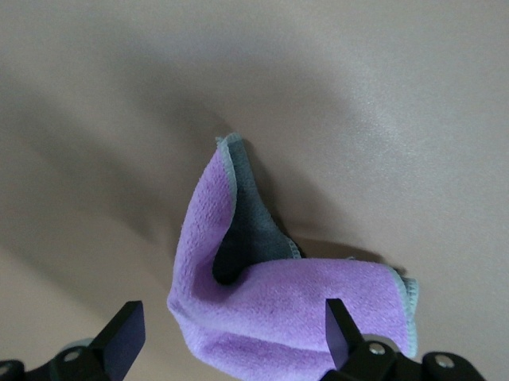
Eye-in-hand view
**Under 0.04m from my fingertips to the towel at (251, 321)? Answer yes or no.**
Yes

